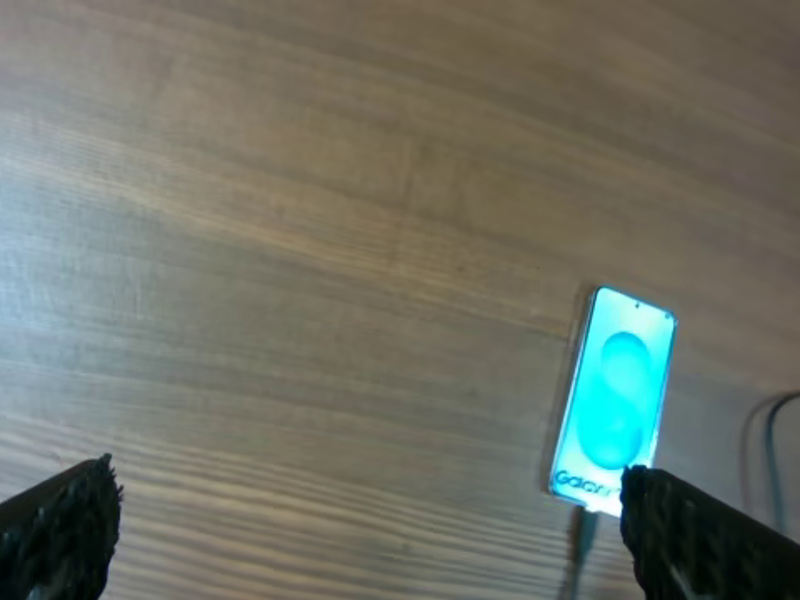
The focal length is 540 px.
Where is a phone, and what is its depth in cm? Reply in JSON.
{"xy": [607, 440], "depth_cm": 36.0}
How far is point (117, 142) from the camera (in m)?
0.315
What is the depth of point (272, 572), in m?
0.302
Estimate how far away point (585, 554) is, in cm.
35.2
